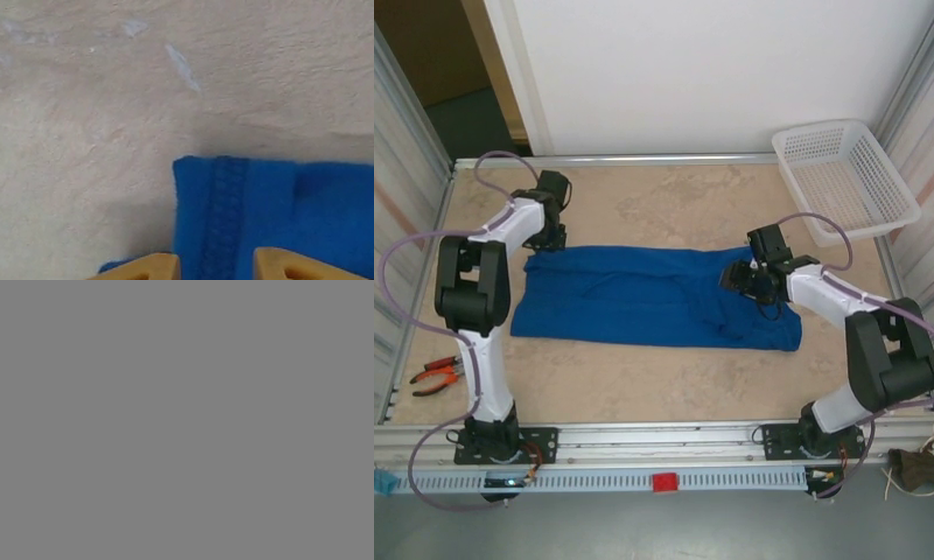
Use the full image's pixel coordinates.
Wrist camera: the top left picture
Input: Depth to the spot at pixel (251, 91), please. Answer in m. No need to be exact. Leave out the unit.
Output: 0.12
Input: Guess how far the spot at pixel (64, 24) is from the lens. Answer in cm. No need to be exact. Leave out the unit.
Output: 14
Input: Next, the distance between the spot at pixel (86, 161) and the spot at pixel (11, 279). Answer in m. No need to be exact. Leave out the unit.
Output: 0.05
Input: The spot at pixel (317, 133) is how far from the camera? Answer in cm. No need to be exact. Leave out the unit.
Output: 12
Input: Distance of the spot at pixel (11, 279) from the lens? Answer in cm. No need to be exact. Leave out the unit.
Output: 16
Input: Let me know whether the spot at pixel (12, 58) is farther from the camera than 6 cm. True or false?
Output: True.
